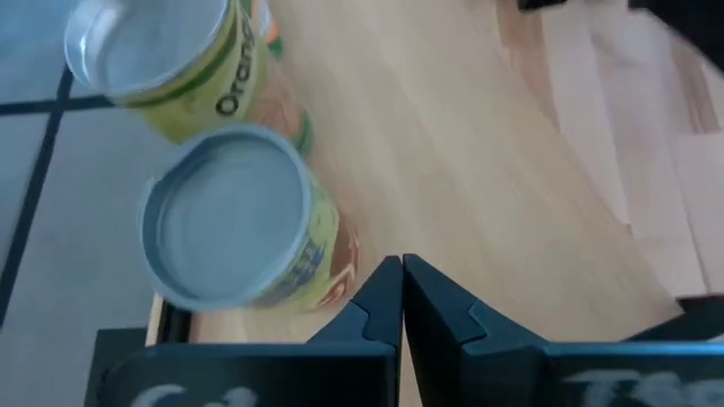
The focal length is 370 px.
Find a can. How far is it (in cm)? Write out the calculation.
Pixel: (250, 242)
Endpoints: (248, 124), (250, 306)
Size in the image = √((250 − 248)² + (306 − 124)²) = 182 px
True size ≈ 6.1 cm
Depth = focal length × true size ÷ size in the image = 370 × 6.1 ÷ 182 = 12.4 cm
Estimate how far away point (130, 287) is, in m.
1.32
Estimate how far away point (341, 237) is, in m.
0.15
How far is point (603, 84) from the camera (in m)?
0.35
